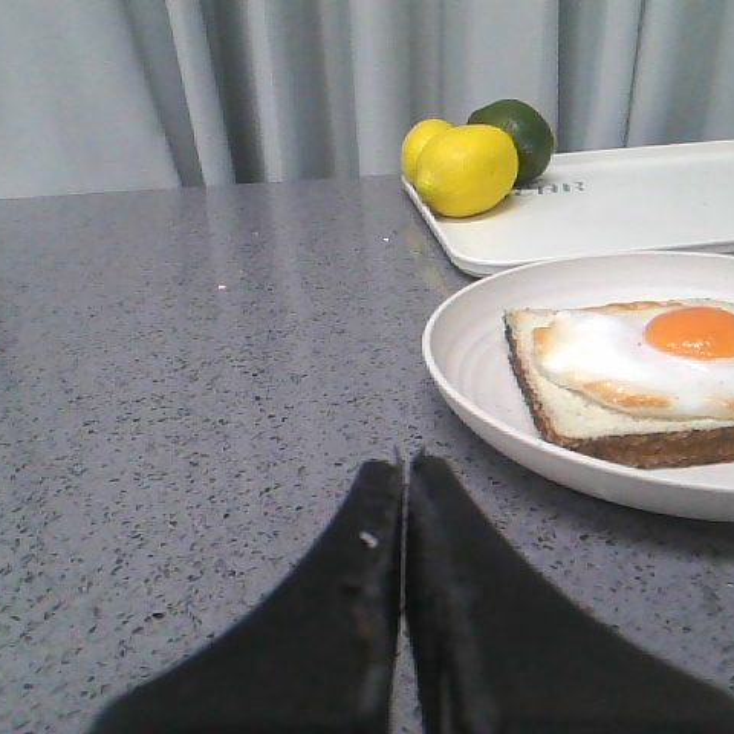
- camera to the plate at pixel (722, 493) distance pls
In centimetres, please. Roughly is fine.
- ~20 cm
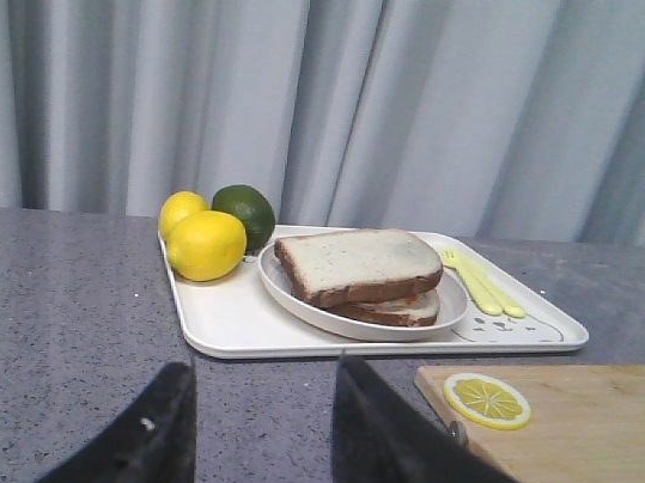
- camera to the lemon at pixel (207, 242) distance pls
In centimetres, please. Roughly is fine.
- ~52 cm
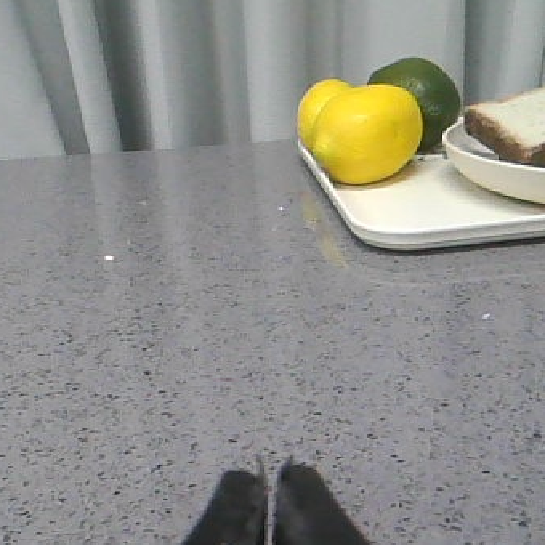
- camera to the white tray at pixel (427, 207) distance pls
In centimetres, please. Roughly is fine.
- ~48 cm
